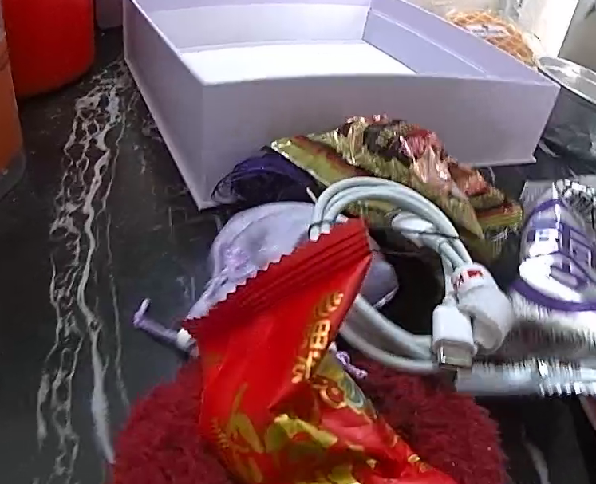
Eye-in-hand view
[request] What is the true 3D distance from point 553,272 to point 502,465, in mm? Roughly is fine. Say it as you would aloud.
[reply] eighty-six millimetres
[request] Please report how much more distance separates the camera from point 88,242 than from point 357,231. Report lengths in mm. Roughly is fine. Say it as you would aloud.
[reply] one hundred eight millimetres
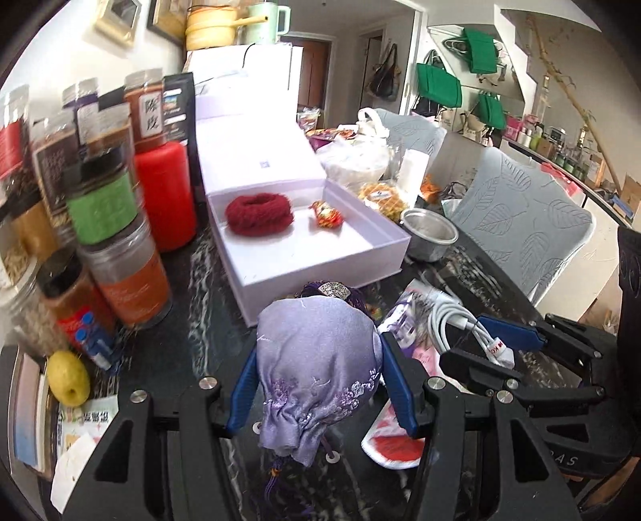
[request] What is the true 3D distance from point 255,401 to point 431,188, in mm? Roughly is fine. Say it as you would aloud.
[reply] two thousand two hundred twenty-eight millimetres
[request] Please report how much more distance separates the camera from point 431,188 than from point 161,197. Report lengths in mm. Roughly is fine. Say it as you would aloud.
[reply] one thousand six hundred eighty-five millimetres
